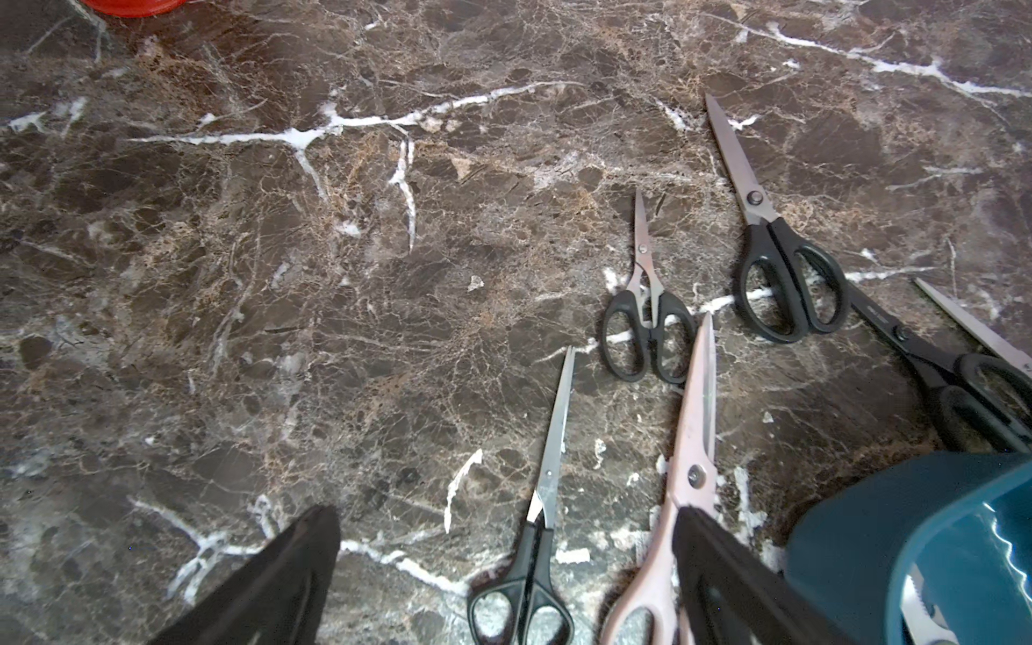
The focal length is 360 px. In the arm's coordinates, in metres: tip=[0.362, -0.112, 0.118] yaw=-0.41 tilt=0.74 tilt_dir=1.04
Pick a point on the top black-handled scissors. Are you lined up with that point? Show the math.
Top black-handled scissors: at (775, 247)
Spot straight below the gripper: (483, 473)
Error right in the image ≈ 0.185 m
Error up in the image ≈ 0.126 m
Image right, in the arm's axes = (cos(yaw), sin(yaw)) = (cos(-0.41), sin(-0.41)) = (0.917, -0.399)
Image up, in the arm's axes = (-sin(yaw), cos(yaw)) = (0.399, 0.917)
Move = error right × image right + error up × image up = 0.185 × (0.917, -0.399) + 0.126 × (0.399, 0.917) = (0.220, 0.042) m
Goal = tip + move = (0.362, -0.112) + (0.220, 0.042) = (0.582, -0.070) m
Length of the move = √(0.220² + 0.042²) = 0.224 m
Lined up (within 0.02 m)? 0.224 ≥ 0.02, so no
